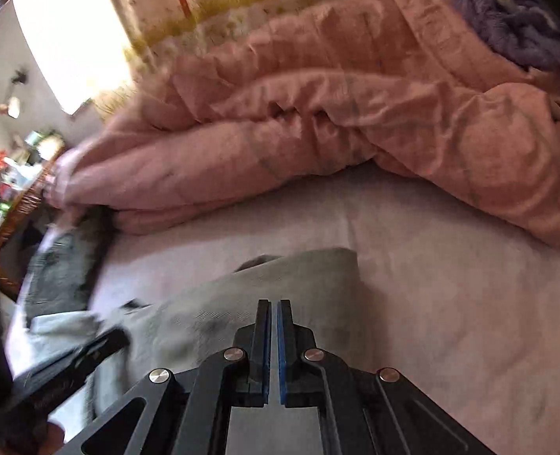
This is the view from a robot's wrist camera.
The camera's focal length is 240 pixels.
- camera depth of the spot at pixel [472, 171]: 17.6 centimetres
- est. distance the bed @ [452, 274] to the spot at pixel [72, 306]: 52.0 centimetres
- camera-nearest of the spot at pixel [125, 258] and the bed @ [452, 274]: the bed @ [452, 274]
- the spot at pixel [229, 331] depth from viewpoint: 14.5 centimetres
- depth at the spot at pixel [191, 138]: 32.0 centimetres
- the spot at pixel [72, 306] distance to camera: 27.3 centimetres
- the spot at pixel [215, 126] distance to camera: 31.5 centimetres
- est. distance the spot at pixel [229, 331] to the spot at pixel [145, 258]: 24.5 centimetres
